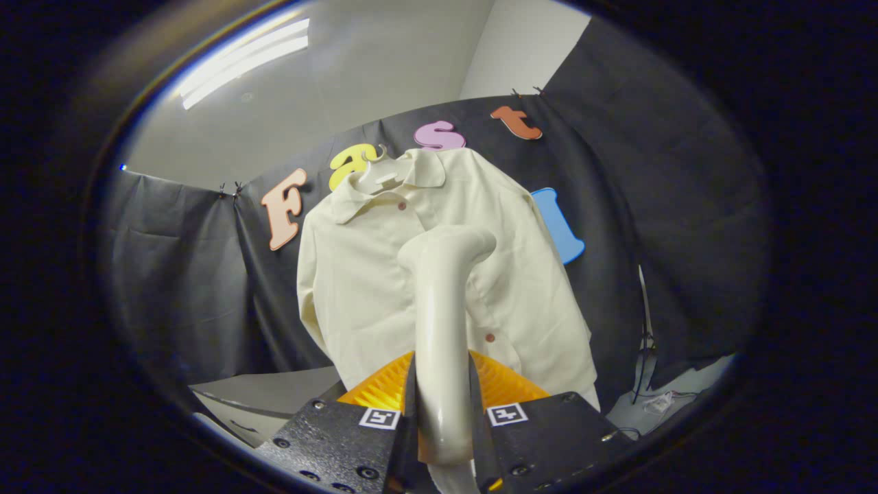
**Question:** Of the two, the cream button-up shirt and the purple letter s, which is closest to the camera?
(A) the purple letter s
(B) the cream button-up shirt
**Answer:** B

